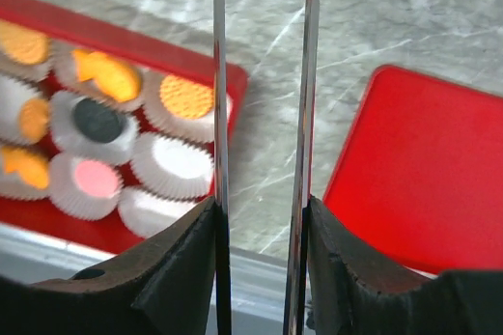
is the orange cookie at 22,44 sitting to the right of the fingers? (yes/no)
no
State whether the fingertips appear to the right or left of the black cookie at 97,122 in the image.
right
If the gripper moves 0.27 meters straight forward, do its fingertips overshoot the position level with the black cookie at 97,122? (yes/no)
yes
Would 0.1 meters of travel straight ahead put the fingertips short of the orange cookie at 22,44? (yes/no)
yes
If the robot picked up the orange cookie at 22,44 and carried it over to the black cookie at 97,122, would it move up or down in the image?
down
